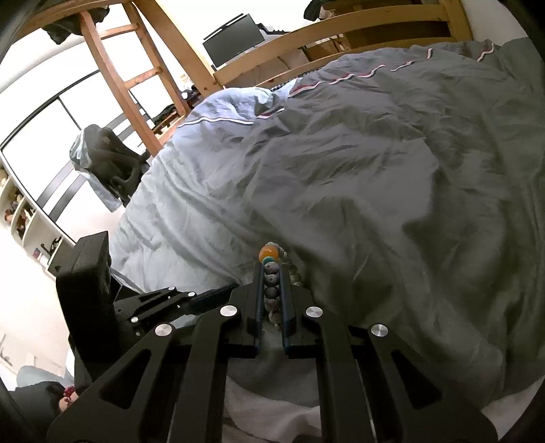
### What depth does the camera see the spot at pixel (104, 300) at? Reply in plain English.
The z-distance from the camera to the spot at pixel (104, 300) is 90 mm.

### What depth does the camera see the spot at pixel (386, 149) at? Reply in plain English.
The z-distance from the camera to the spot at pixel (386, 149) is 191 mm.

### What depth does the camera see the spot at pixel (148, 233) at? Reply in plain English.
The z-distance from the camera to the spot at pixel (148, 233) is 344 mm.

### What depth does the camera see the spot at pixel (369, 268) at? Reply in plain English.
The z-distance from the camera to the spot at pixel (369, 268) is 123 mm.

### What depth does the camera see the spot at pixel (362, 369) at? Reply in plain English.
The z-distance from the camera to the spot at pixel (362, 369) is 60 mm.

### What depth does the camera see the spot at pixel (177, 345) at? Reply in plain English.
The z-distance from the camera to the spot at pixel (177, 345) is 63 mm.

